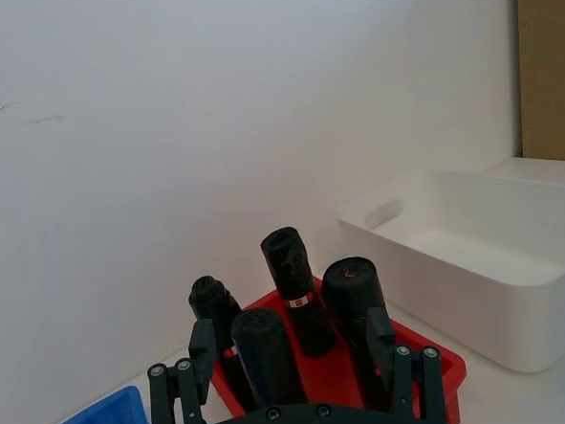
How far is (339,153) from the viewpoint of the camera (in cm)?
61.6

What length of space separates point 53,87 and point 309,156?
350mm

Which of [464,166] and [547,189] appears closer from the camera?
[547,189]

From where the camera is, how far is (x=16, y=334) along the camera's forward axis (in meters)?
0.43

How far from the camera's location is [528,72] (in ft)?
2.51

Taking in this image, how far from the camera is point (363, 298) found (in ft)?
1.00

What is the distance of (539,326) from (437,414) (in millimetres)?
256

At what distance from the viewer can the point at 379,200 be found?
59.2 centimetres

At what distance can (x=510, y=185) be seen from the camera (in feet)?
1.60

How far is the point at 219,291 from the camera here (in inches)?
14.19

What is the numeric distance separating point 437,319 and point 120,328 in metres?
0.39

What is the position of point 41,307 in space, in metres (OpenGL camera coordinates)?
(-0.283, -0.112, -0.436)

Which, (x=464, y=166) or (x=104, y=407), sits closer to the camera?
(x=104, y=407)

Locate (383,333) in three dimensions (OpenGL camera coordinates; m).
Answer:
(0.044, -0.052, -0.164)

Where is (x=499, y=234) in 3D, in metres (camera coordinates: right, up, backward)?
(0.301, -0.030, -0.526)

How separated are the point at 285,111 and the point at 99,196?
0.28m

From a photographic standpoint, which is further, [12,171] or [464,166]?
[464,166]

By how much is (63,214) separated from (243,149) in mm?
240

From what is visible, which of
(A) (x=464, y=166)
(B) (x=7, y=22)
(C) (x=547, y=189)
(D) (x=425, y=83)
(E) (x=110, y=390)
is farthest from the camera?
(A) (x=464, y=166)

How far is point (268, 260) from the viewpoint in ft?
1.32

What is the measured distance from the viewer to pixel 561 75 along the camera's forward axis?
0.71 metres

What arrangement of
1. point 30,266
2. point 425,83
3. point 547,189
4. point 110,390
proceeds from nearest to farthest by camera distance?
point 30,266 → point 547,189 → point 110,390 → point 425,83

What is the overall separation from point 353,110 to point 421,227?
0.730 feet
